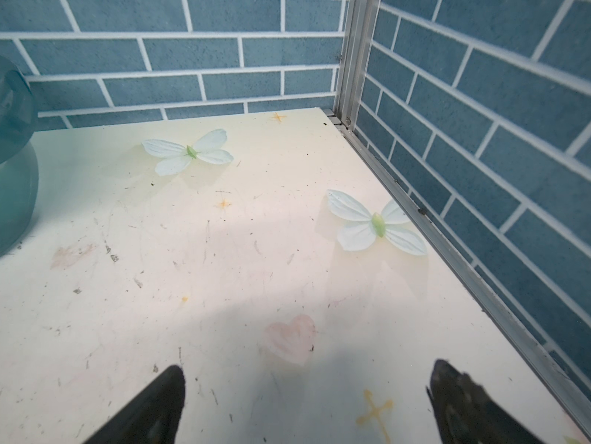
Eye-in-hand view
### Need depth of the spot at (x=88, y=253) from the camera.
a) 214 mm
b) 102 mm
a) 214 mm

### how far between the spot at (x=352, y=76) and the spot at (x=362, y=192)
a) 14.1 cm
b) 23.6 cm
b) 23.6 cm

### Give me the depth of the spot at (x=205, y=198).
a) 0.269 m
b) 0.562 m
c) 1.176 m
a) 0.269 m

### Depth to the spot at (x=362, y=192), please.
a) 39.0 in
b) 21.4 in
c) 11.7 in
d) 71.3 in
c) 11.7 in

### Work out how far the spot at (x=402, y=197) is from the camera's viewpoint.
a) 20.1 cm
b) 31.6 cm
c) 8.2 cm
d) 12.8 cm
b) 31.6 cm

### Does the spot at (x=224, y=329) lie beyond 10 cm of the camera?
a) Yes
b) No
a) Yes

